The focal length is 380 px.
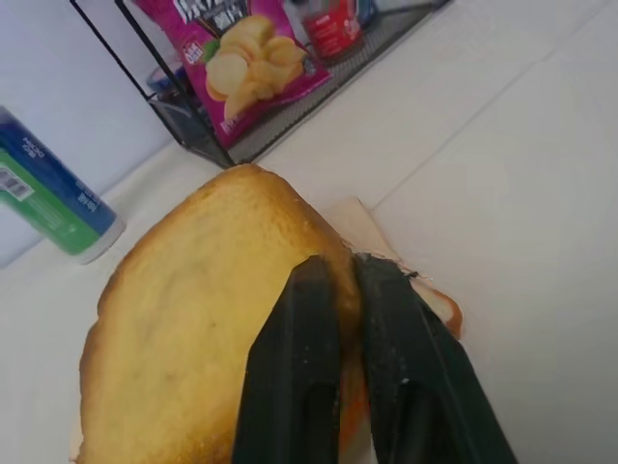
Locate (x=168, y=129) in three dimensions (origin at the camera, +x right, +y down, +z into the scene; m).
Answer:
(-0.167, -0.124, 0.456)

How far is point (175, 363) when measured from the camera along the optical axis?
0.11 meters

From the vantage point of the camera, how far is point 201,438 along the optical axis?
0.09 meters

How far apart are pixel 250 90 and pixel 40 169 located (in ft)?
0.63

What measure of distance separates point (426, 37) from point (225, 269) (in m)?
0.34

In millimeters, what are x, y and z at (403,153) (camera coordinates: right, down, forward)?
(60, -50, 243)

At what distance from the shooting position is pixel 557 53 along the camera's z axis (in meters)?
0.24

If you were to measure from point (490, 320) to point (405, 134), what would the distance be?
0.499 ft

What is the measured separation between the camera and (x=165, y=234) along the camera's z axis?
0.17 meters

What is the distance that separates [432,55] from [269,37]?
0.478 ft

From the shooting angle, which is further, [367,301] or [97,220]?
[97,220]

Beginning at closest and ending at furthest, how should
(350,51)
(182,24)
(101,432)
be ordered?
(101,432)
(182,24)
(350,51)

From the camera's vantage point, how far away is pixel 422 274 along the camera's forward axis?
171 mm

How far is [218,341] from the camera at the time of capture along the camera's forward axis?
0.11 meters

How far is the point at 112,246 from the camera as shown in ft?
1.17

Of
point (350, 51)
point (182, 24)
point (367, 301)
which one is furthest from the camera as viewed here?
point (350, 51)

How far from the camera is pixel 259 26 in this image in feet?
1.12

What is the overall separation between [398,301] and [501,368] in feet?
0.26

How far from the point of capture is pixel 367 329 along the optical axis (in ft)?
0.25

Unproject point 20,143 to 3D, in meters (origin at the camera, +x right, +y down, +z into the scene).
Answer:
(-0.233, -0.072, 0.306)

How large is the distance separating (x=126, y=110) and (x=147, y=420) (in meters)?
0.45

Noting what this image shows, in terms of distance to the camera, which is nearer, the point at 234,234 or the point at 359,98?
the point at 234,234

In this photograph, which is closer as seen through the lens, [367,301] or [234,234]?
[367,301]
